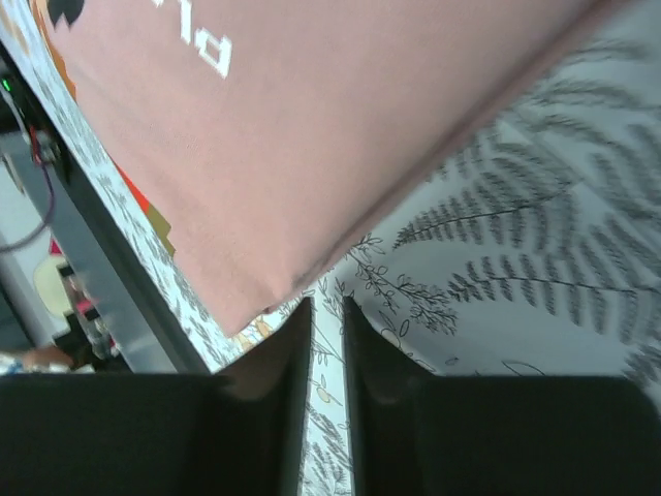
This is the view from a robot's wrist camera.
Query: What is the true 3D distance from the point at (290, 31) to the point at (480, 282)? Report lengths in centimetres. A rough figure will do.
Result: 8 cm
Query: Distance of the point at (586, 207) from the lens? Report lengths in centimetres. A rough figure will do.
Result: 8 cm
Query: Looking at this photo, what's the depth of the point at (210, 41)? Report lengths in centimetres. A rough figure will do.
Result: 11 cm
Query: What's the camera's distance to the point at (356, 47)? Report lengths in centimetres. A rough figure will do.
Result: 9 cm
Query: Quick one: depth of the point at (480, 282)? Report lengths in centimetres. A rough figure will do.
Result: 11 cm
Query: Relative to the camera, is the point at (221, 107) nearer than the point at (290, 31)? (yes/no)
Result: no
Query: Compute the depth of the point at (125, 224) in camera coordinates. Report lengths in centimetres. A rough figure will do.
Result: 36 cm
Query: Calculate the distance from the point at (221, 107) to the point at (356, 47). Report lengths in centimetres. A rough figure will do.
Result: 5 cm
